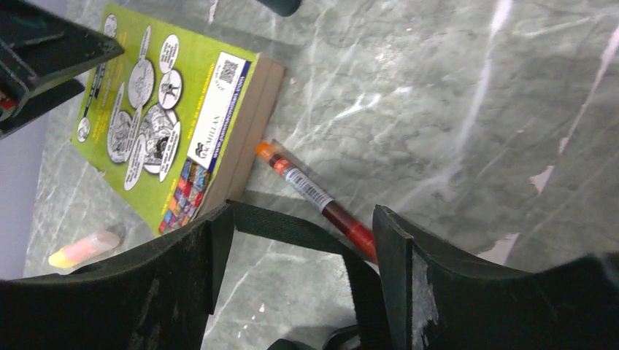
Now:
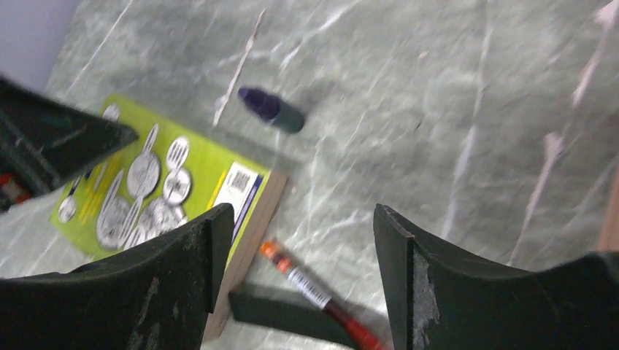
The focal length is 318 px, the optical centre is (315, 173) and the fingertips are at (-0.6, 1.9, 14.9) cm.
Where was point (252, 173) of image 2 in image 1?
[240, 60]
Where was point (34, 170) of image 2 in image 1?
[10, 66]
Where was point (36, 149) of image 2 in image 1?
[7, 44]
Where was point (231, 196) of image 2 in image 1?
[219, 89]
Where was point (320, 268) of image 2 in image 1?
[322, 167]
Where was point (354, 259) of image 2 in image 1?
[360, 153]
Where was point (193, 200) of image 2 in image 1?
[184, 102]
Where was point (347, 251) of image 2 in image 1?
[351, 145]
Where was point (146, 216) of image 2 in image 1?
[145, 124]
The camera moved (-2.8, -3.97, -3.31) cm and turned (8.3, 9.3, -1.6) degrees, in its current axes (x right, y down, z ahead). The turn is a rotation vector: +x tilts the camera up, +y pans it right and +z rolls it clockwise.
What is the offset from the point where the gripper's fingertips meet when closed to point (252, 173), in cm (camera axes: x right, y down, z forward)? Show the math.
Same point in image 1: (240, 60)
Lens distortion: small
With the camera's turn undone = (240, 60) rotated by (-8.3, -9.3, 1.6) degrees = (190, 103)
Parallax in y = 103 - 173 = -70 px
Pixels from centre = 103 - 173 = -70 px
Depth = (focal length × move down - pixels from centre × move ahead) / parallax = (318 × (-3.97) - (-70) × (-3.31)) / (-70) = (-1262.46 - 231.7) / (-70) = -1494.16 / (-70) = 21.3 cm
Right of the camera = (x - centre x) × depth / focal length = (252 - 315) × 21.3 / 318 = -4.2 cm
Down from the camera = (y - centre y) × depth / focal length = (173 - 173) × 21.3 / 318 = 0.0 cm
From the fingertips = (right, down, depth) - fingertips = (-4.2, 0.0, 21.3) - (-0.6, 1.9, 14.9) = (-3.6, -1.9, 6.4) cm
Between the fingers? no
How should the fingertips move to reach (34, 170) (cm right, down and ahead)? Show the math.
Same point in image 1: (10, 66)
Lens distortion: small
With the camera's turn undone = (10, 66) rotated by (-8.3, -9.3, 1.6) degrees = (-87, 90)
Parallax in x = -87 - 34 = -121 px
Pixels from centre = -87 - 315 = -402 px
Depth = (focal length × move right - pixels from centre × move ahead) / parallax = (318 × (-2.8) - (-402) × (-3.31)) / (-121) = (-890.4 - 1330.62) / (-121) = -2221.02 / (-121) = 18.4 cm
Right of the camera ≈ -16.5 cm
Down from the camera ≈ -0.2 cm
From the fingertips = (right, down, depth) - fingertips = (-16.5, -0.2, 18.4) - (-0.6, 1.9, 14.9) = (-15.9, -2.1, 3.5) cm
Between the fingers? no
